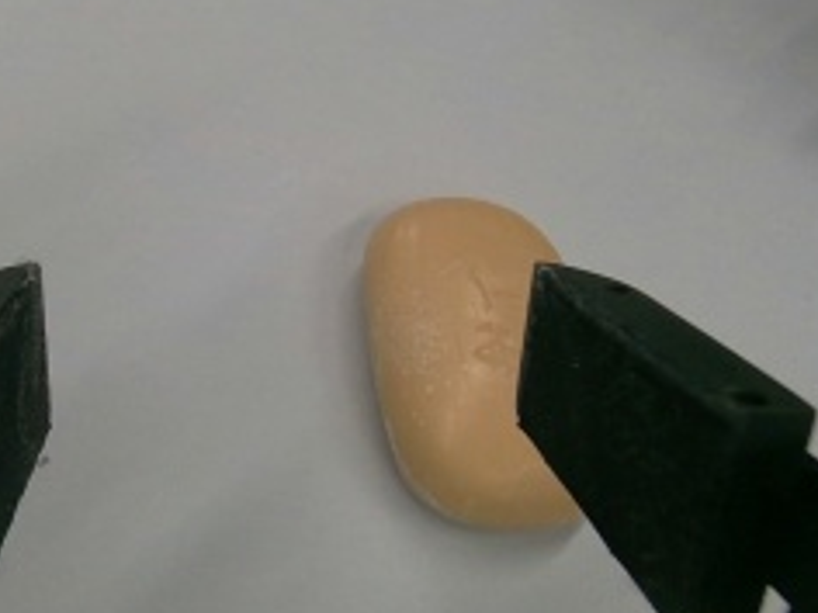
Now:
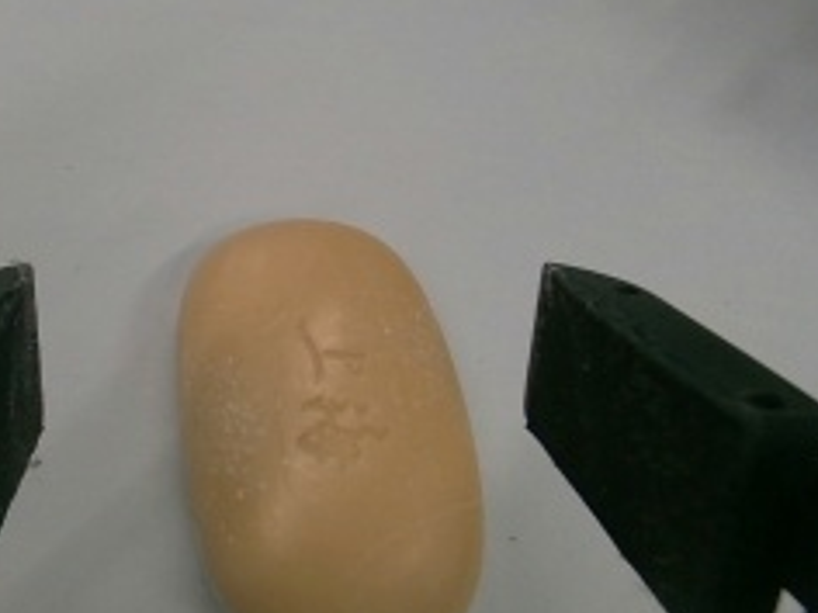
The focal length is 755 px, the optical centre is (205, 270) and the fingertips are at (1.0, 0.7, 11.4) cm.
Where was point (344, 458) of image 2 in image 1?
[510, 368]
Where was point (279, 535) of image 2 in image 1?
[461, 419]
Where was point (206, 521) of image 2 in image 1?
[399, 410]
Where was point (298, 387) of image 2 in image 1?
[472, 315]
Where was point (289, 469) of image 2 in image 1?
[468, 372]
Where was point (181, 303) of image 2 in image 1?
[366, 253]
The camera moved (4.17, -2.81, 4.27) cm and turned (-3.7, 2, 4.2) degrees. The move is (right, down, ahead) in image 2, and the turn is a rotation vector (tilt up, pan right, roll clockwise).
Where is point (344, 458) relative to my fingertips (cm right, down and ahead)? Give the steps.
In image 1: (510, 368)
Lens distortion: small
Without the rotation = (510, 368) rotated by (3.7, -2, -4.2) degrees = (483, 297)
Parallax in y = 297 - 458 = -161 px
Pixels from centre = 297 - 270 = 27 px
Depth = (focal length · move down - pixels from centre · move ahead) / parallax = (755 · (-2.81) - 27 · 4.27) / (-161) = (-2121.55 - 115.29) / (-161) = -2236.84 / (-161) = 13.9 cm
Right of the camera = (x - centre x) · depth / focal length = (344 - 205) · 13.9 / 755 = 2.6 cm
Down from the camera = (y - centre y) · depth / focal length = (458 - 270) · 13.9 / 755 = 3.5 cm
Offset = (right, down, depth) - fingertips = (2.6, 3.5, 13.9) - (1.0, 0.7, 11.4) = (1.6, 2.8, 2.5) cm
If I closed now, would that point be between the fingertips? no
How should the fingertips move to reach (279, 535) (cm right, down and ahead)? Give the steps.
In image 1: (461, 419)
Lens distortion: small
Without the rotation = (461, 419) rotated by (3.7, -2, -4.2) degrees = (438, 350)
Parallax in y = 350 - 535 = -185 px
Pixels from centre = 350 - 270 = 80 px
Depth = (focal length · move down - pixels from centre · move ahead) / parallax = (755 · (-2.81) - 80 · 4.27) / (-185) = (-2121.55 - 341.6) / (-185) = -2463.15 / (-185) = 13.3 cm
Right of the camera = (x - centre x) · depth / focal length = (279 - 205) · 13.3 / 755 = 1.3 cm
Down from the camera = (y - centre y) · depth / focal length = (535 - 270) · 13.3 / 755 = 4.7 cm
Offset = (right, down, depth) - fingertips = (1.3, 4.7, 13.3) - (1.0, 0.7, 11.4) = (0.3, 4.0, 1.9) cm
If I closed now, would that point be between the fingertips? no
